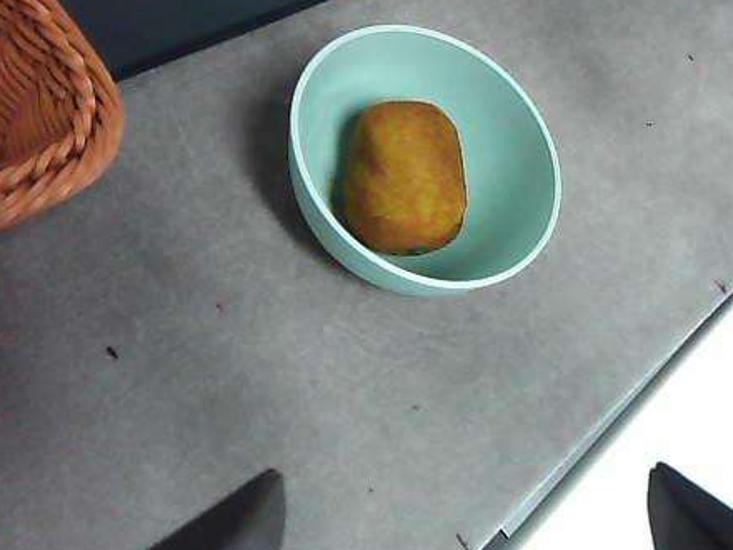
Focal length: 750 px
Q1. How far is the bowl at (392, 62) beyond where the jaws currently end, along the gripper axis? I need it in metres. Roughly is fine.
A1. Close to 0.25 m.

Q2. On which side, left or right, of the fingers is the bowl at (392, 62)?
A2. From what I can see, left.

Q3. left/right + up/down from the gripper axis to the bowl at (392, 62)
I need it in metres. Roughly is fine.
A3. It's 0.04 m left and 0.05 m up in the gripper's frame.

